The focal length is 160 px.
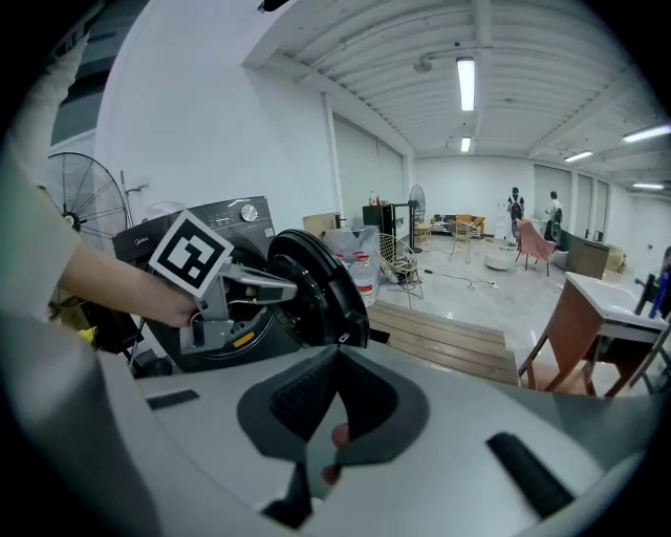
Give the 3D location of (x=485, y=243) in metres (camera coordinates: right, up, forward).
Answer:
(4.230, 0.680, 3.585)

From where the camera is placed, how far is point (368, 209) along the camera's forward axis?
2508 millimetres

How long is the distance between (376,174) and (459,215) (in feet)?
11.397

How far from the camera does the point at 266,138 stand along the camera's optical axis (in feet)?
3.918

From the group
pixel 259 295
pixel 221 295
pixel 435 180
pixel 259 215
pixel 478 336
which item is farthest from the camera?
pixel 435 180

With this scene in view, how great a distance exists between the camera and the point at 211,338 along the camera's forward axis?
15.3 centimetres

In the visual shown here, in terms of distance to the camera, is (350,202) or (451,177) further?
(451,177)

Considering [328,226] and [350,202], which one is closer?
[328,226]

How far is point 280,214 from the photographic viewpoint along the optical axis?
1.489 meters

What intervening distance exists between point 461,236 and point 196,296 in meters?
5.209

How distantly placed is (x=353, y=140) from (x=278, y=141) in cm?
178.7

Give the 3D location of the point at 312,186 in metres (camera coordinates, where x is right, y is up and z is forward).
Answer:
(-0.314, 0.964, 1.747)

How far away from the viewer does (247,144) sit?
1.077m

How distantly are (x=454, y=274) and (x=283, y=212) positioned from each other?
2609 millimetres

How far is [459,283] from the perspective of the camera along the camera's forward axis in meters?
1.935

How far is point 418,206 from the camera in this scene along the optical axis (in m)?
3.177

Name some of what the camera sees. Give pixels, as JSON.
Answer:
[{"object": "door", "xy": [316, 284]}]

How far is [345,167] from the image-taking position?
2343mm
